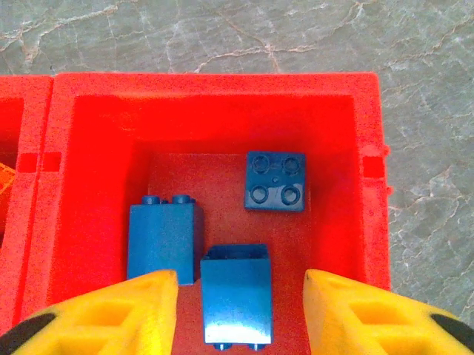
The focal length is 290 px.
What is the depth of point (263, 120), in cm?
12.0
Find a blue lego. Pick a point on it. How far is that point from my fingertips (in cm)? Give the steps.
Where the fingertips would meet: pixel (241, 283), depth ≈ 9.3 cm
Blue lego: pixel (275, 174), depth ≈ 15.5 cm
Forward = object depth - fingertip depth = 15.5 - 9.3 = 6.2 cm
Right of the fingertips ≈ 1.9 cm
Down from the fingertips ≈ -3.6 cm
Distance = √(forward² + right² + down²) = √(6.2² + 1.9² + (-3.6)²) = 7.4 cm
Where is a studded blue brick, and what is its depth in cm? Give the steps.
Pixel: (235, 274)
Edge pixels: (202, 298), (271, 296)
Size in the image = √((271 - 202)² + (298 - 296)²) = 69 px
Physical size ≈ 3.1 cm
Distance from the camera = focal length · physical size / size in the image = 290 · 3.1 / 69 = 13.0 cm
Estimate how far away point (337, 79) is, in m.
0.10
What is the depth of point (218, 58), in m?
0.19
